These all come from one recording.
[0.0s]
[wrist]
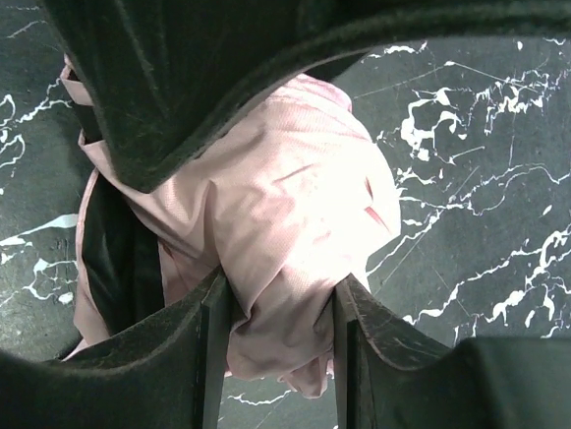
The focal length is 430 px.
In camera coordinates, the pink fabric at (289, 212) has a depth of 5 in.
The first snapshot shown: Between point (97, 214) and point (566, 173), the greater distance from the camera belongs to point (566, 173).
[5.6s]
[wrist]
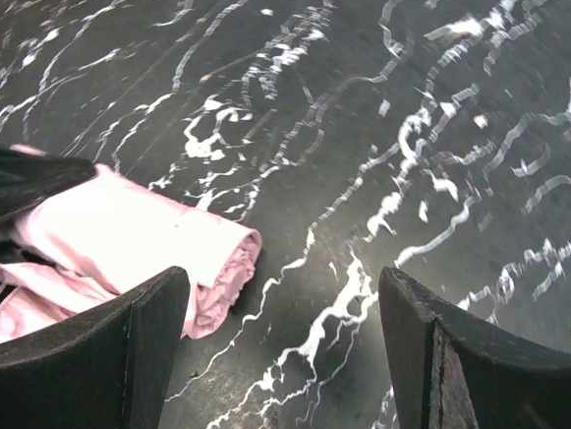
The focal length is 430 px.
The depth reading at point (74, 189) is 8 in.
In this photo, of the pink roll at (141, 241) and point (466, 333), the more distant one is the pink roll at (141, 241).
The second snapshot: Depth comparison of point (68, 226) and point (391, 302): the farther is point (68, 226).
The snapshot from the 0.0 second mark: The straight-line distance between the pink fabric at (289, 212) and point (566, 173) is 9 in.
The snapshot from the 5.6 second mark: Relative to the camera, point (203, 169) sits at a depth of 10 in.
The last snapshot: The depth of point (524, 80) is 10 in.
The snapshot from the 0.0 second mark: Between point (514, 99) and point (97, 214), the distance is 9 in.
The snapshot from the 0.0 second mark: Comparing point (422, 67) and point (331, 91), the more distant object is point (422, 67).
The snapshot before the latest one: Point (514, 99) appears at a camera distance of 10 in.
